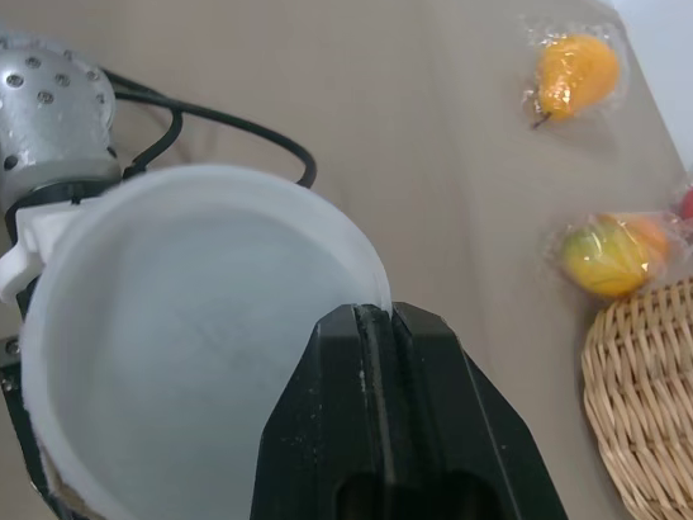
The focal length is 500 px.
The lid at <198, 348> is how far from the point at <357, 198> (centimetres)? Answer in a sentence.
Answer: The real-world distance between the point at <357, 198> and the lid at <198, 348> is approximately 24.2 cm.
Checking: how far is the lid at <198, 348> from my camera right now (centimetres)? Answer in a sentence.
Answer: The z-distance from the camera to the lid at <198, 348> is 9.9 cm.
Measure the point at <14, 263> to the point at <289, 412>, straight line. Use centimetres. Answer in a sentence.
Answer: The point at <289, 412> lies at a distance from the point at <14, 263> of about 15.3 cm.
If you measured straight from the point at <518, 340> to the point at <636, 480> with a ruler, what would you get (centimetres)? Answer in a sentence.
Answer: The actual distance between the point at <518, 340> and the point at <636, 480> is close to 10.8 cm.
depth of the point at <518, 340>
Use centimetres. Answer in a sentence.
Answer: Looking through the camera, the point at <518, 340> is about 34.6 cm away.
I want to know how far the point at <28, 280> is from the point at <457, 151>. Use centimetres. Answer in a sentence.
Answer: The direct distance between the point at <28, 280> and the point at <457, 151> works out to 32.2 cm.
